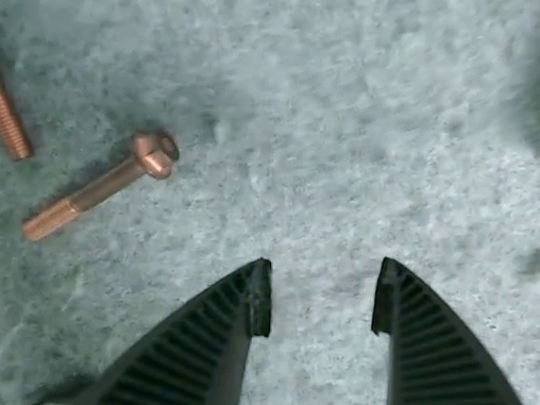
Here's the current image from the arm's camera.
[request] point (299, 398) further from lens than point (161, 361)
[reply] yes
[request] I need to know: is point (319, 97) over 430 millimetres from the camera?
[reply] no
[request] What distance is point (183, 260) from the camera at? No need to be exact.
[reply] Roughly 210 millimetres.
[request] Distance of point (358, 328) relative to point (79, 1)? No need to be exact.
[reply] Estimated: 172 millimetres.
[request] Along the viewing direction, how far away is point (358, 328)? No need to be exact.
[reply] Approximately 206 millimetres.
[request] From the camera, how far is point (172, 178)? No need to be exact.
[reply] 200 millimetres, roughly.
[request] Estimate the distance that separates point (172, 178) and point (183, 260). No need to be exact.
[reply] Best guess: 36 millimetres.
